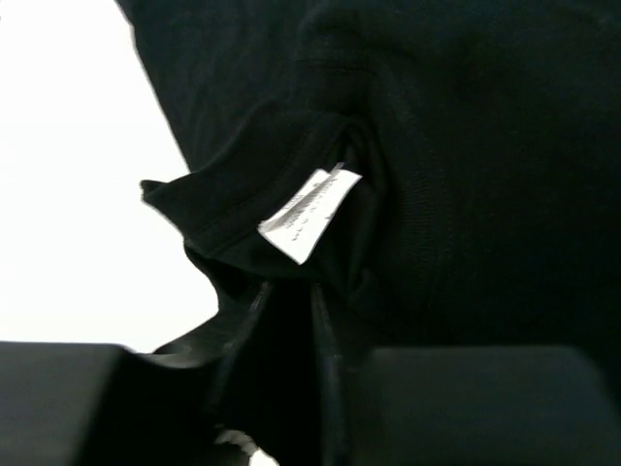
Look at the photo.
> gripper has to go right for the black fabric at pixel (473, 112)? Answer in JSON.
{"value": true}
